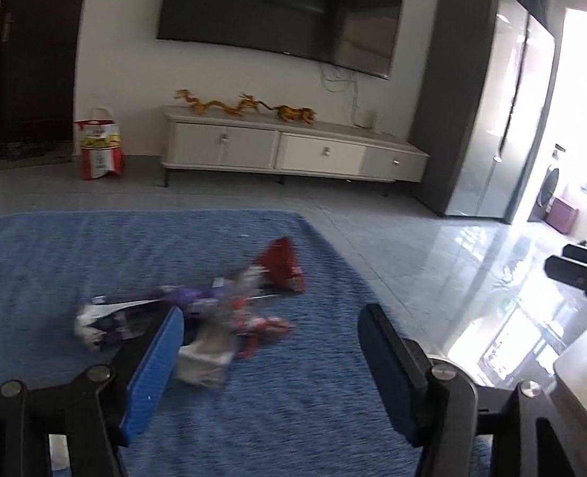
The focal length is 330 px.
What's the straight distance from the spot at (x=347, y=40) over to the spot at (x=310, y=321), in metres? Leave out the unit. 1.99
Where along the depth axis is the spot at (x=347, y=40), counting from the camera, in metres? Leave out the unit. 1.79
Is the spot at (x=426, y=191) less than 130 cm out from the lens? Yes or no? no
